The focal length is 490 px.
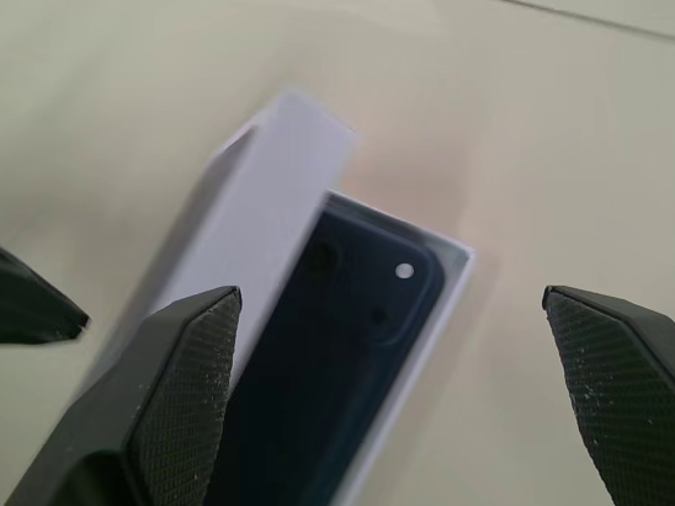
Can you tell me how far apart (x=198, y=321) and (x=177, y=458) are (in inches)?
0.79

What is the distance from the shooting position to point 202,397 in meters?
0.078

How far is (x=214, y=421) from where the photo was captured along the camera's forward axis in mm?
84

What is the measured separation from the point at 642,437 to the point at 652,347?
0.013 m

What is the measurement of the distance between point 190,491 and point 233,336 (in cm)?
3.3

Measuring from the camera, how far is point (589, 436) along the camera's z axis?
0.082 m

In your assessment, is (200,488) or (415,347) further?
(415,347)

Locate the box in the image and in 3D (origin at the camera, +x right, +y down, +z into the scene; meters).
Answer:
(446, 293), at (0.039, 0.014, 0.172)

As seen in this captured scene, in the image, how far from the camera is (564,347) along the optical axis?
9.3 centimetres

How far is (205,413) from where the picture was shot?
78 mm

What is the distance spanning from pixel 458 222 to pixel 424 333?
51 millimetres

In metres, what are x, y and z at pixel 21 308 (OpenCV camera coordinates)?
(-0.094, 0.017, 0.145)

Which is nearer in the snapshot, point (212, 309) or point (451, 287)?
point (212, 309)

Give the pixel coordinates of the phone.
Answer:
(319, 352)

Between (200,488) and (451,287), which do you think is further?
(451,287)

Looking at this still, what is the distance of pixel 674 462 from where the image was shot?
0.061m

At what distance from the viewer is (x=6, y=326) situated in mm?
144

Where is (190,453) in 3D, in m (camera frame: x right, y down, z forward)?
(-0.022, 0.030, 0.071)

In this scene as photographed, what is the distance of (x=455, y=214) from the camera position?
0.630ft
